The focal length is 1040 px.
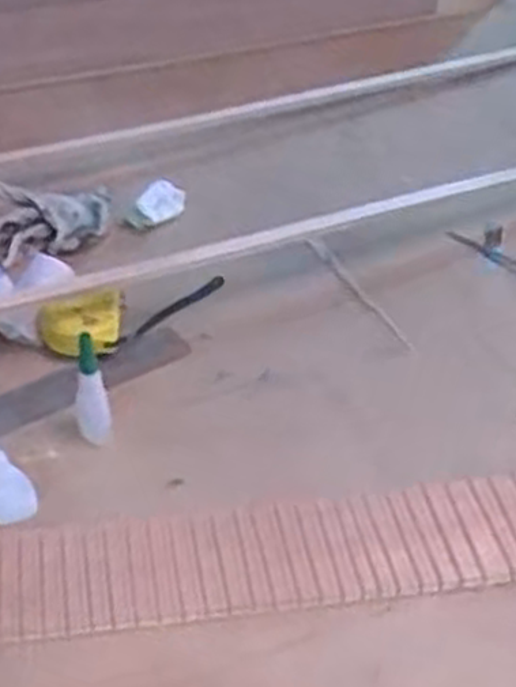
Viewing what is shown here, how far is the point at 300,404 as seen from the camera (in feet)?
2.746

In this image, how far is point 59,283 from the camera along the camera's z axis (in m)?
0.845

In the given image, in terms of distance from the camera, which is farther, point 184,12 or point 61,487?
point 184,12

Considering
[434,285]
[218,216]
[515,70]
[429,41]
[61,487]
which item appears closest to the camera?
[61,487]

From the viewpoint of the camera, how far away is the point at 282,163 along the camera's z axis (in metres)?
1.063

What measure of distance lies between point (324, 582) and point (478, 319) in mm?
311

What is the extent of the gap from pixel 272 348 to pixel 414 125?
17.16 inches

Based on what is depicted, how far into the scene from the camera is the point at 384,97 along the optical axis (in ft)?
3.887

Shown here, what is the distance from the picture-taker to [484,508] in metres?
0.712

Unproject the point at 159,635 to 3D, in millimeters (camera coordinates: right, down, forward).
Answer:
(-62, 186, 649)

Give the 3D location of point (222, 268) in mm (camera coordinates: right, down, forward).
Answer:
(-32, -66, 929)

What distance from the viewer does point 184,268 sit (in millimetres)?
898

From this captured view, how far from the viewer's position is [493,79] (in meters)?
1.237

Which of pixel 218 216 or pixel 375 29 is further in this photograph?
pixel 375 29

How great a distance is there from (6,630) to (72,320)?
0.288 metres

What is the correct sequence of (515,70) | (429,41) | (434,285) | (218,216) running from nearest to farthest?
(434,285), (218,216), (515,70), (429,41)

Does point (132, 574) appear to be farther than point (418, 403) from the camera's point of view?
No

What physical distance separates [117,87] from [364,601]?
0.805 metres

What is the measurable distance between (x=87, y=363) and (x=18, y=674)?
0.229 meters

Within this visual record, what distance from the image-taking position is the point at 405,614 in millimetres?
669

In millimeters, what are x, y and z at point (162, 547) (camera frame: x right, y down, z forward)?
(-64, 136, 687)

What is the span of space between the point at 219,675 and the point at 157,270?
376 millimetres

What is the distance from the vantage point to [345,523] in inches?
27.62
